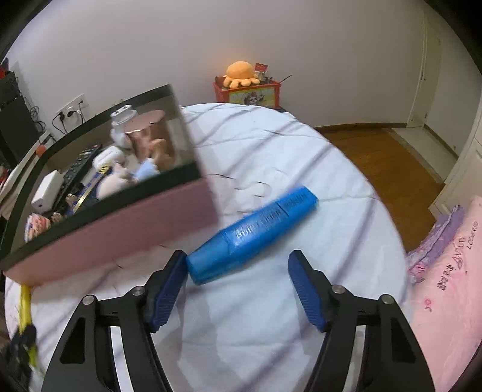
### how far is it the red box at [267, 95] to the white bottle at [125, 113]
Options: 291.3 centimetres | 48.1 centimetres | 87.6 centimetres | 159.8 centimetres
87.6 centimetres

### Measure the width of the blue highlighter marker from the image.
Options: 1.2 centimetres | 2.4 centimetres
2.4 centimetres

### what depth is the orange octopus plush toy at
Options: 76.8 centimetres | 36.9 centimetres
76.8 centimetres

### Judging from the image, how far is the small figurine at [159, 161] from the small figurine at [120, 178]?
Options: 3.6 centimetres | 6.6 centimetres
3.6 centimetres

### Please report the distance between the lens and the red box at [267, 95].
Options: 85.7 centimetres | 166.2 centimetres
85.7 centimetres

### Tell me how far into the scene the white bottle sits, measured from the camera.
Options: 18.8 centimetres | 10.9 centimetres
18.8 centimetres

